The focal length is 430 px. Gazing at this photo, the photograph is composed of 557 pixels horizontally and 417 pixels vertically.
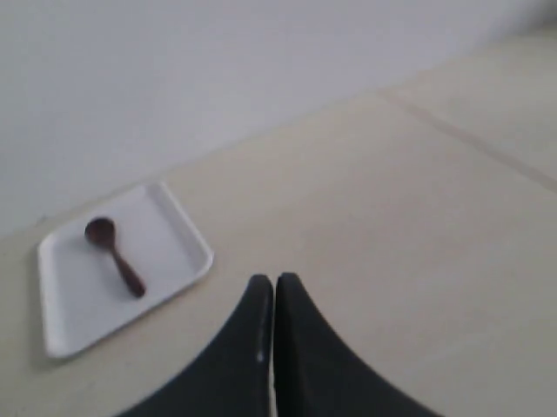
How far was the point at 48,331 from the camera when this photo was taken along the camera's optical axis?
467 millimetres

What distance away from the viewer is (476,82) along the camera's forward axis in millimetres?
651

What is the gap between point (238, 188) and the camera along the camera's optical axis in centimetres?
60.2

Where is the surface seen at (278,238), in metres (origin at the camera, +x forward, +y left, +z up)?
(0.492, -0.001, -0.055)

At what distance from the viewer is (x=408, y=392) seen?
0.314 metres

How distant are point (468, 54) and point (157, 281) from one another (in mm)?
622

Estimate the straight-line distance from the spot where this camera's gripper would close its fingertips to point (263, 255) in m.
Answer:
0.359

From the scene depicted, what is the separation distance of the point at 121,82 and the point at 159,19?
0.103 metres

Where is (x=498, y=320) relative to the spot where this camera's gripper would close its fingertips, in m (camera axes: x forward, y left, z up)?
(0.219, -0.174, -0.069)

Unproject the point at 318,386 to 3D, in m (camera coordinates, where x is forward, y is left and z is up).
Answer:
(0.069, -0.007, -0.031)

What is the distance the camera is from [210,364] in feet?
0.243

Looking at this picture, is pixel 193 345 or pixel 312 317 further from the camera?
pixel 193 345

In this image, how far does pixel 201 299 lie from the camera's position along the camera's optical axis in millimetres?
452

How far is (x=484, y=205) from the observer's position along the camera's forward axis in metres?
0.442

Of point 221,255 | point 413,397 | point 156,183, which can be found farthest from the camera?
point 156,183

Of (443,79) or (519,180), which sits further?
(443,79)

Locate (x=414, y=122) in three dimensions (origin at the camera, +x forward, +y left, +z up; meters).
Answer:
(0.608, -0.194, 0.096)

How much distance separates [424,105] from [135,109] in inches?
16.86

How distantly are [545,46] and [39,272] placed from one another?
813 mm

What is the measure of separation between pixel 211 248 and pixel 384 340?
0.239 metres

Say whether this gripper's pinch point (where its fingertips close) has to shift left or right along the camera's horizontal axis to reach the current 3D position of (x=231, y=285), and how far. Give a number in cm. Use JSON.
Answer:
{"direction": "left", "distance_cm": 4.8}

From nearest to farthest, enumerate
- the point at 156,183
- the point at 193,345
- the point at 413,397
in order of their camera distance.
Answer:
1. the point at 413,397
2. the point at 193,345
3. the point at 156,183

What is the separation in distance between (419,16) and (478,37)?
13.7 centimetres

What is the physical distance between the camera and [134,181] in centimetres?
70.2

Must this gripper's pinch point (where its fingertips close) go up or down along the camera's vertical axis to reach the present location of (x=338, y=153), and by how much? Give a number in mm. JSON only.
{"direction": "up", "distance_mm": 85}

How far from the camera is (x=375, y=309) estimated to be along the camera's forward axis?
379mm

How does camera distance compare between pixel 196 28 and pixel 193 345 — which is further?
pixel 196 28
